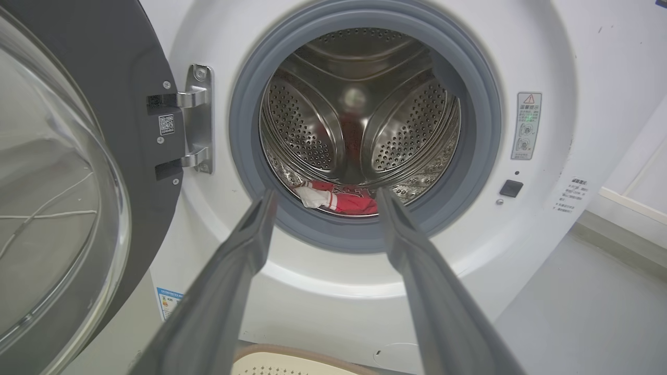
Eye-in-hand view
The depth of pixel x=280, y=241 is 414 mm.
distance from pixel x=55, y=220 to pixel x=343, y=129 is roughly 596 mm
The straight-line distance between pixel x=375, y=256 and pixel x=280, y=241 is 155 mm.
